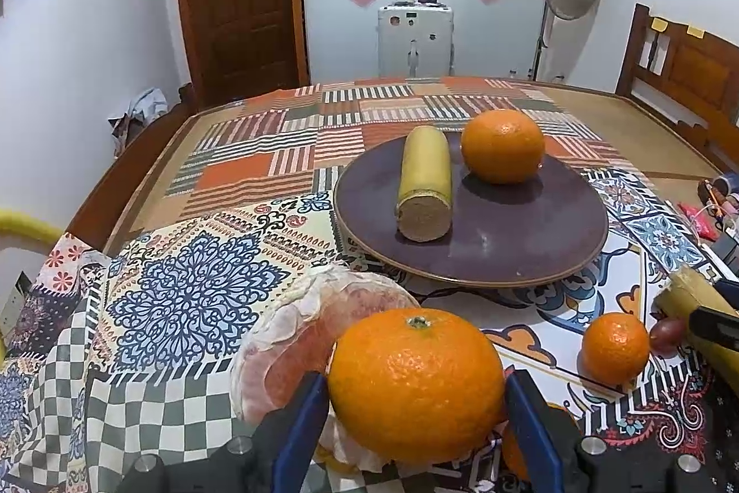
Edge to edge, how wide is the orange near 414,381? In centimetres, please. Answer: 5.8
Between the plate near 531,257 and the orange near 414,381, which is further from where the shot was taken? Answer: plate
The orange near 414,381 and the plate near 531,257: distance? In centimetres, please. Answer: 13.7
